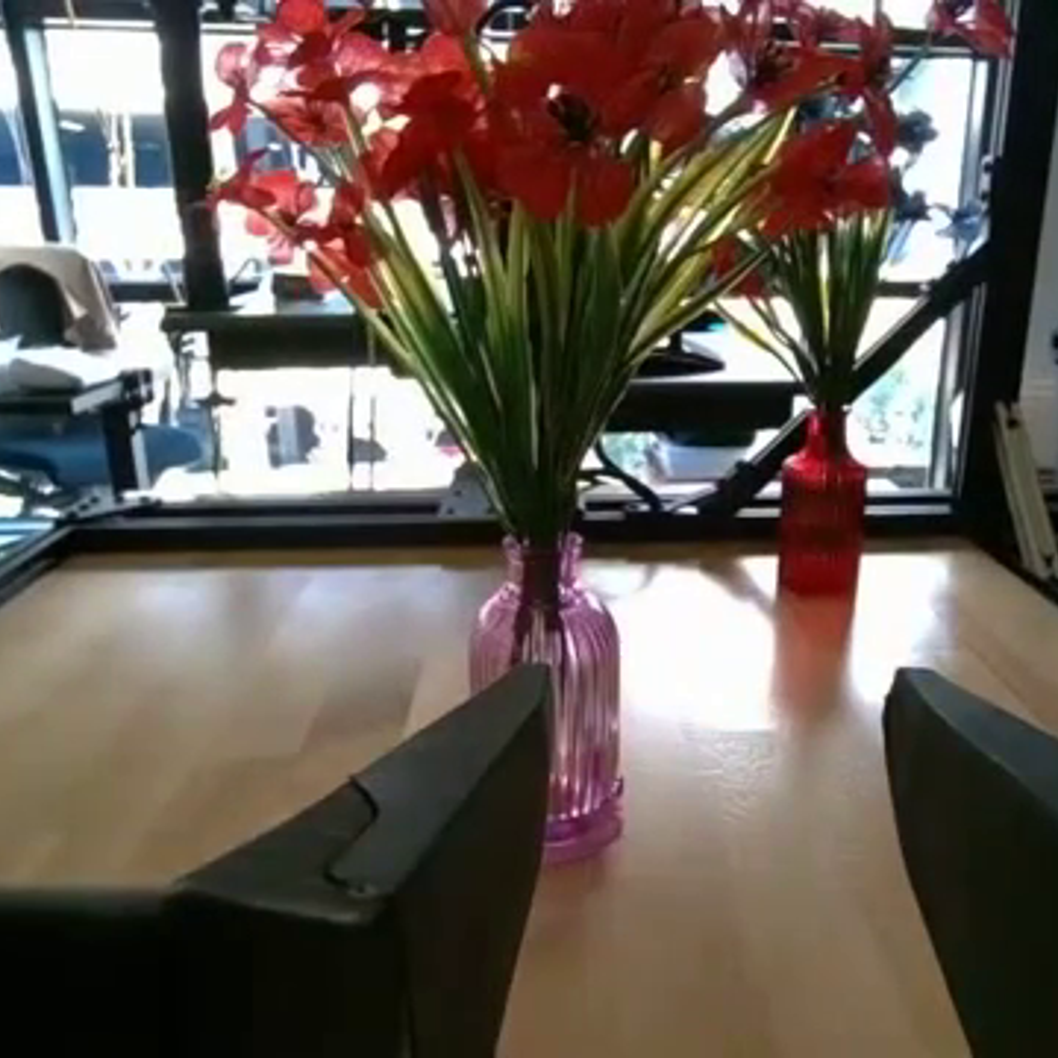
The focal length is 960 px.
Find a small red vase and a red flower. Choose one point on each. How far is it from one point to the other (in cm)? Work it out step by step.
Small red vase: at (821, 480), depth ≈ 67.8 cm
Red flower: at (821, 186), depth ≈ 28.3 cm
Gap in the image plane ≈ 9.8 cm
Depth gap = 67.8 − 28.3 = 39.5 cm
Straight-line distance = √(gap in the image plane² + depth gap²) = √(9.8² + 39.5²) = 40.7 cm
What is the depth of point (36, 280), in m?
2.772
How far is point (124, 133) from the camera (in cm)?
294.5
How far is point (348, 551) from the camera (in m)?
0.768
